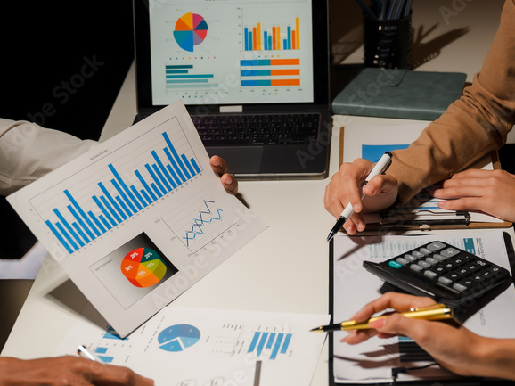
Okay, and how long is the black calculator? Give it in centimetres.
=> 17.5 cm
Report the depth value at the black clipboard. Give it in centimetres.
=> 85.1 cm
